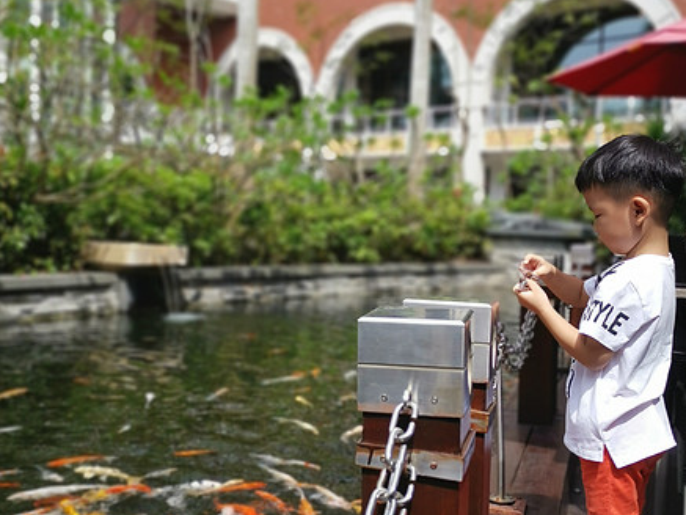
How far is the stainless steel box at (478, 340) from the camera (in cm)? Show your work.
Opposite edges: (404, 304), (493, 304)
True size ≈ 19.7 cm
Apparent size = 493 − 404 = 89 px
Focal length ≈ 800 px
Depth = focal length × true size / apparent size = 800 × 19.7 / 89 = 177.1 cm
